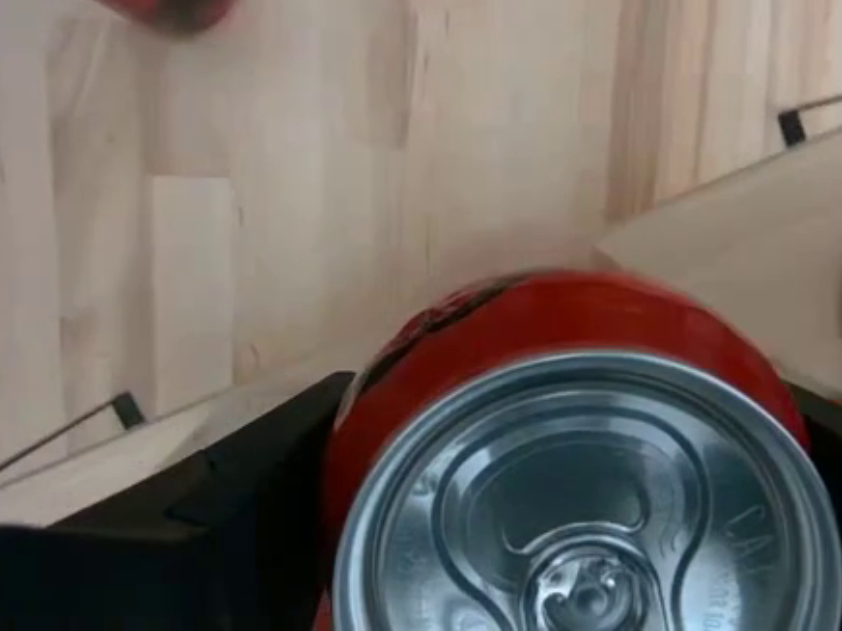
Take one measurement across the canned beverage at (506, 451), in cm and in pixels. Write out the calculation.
Actual span ≈ 5.7 cm
Endpoints: (329, 451), (802, 451)
Apparent span = 802 - 329 = 473 px
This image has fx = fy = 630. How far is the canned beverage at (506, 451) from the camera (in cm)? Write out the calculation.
Distance = focal length * actual span / apparent span = 630 * 5.7 / 473 = 7.6 cm
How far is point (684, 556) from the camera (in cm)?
7.5
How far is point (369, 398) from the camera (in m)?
0.078
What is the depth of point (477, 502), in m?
0.073
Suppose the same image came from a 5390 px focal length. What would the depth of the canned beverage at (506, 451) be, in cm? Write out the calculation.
Distance = focal length * actual span / apparent span = 5390 * 5.7 / 473 = 65.0 cm
